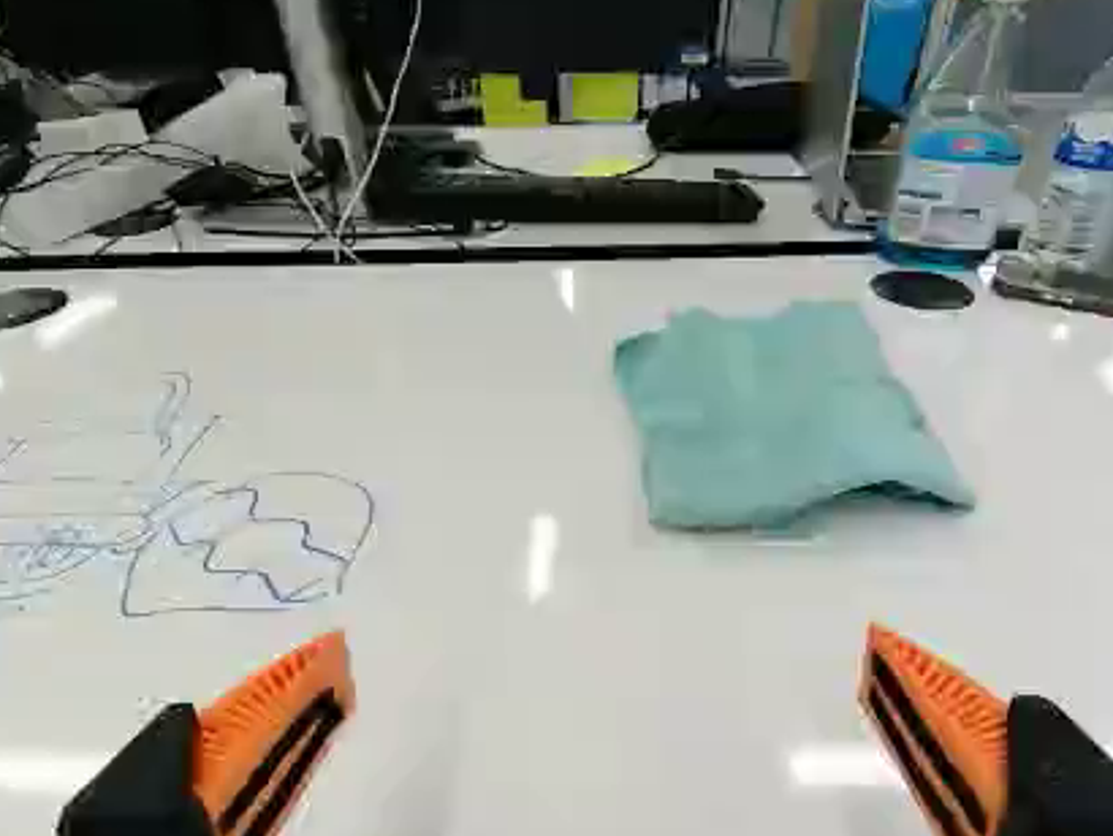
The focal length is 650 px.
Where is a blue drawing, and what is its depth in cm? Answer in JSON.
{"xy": [58, 538], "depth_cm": 34.9}
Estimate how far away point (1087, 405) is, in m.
0.45
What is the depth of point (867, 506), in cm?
37.0
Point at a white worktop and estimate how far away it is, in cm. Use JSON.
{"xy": [519, 766], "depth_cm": 25.0}
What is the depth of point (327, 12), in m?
0.60
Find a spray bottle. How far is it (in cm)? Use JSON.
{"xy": [962, 172], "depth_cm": 57.8}
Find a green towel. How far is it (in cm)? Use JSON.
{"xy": [783, 413], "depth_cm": 40.3}
